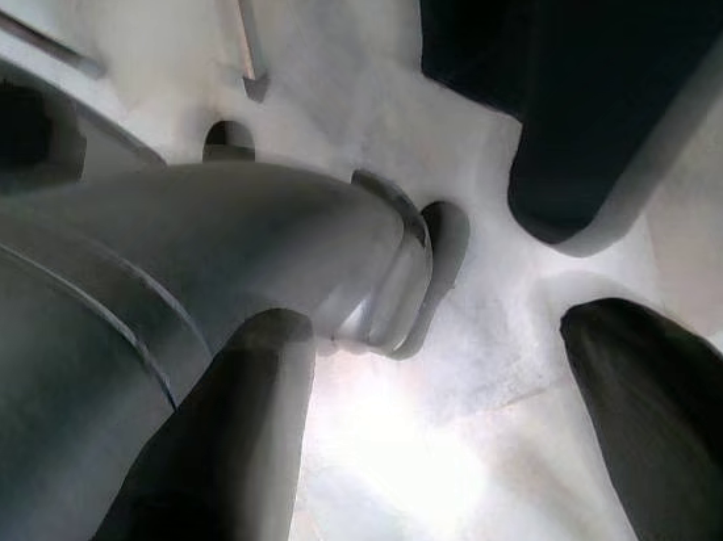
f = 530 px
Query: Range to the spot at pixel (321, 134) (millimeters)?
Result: 637 millimeters
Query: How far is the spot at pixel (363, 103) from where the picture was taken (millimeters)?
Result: 618 millimeters
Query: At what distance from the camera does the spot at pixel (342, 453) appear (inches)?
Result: 27.5 inches
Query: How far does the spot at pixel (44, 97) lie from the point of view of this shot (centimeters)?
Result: 38.3 centimeters
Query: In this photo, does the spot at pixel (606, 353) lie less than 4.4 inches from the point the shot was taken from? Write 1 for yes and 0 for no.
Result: 1
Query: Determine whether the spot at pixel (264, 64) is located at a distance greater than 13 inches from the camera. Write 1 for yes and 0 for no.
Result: 1
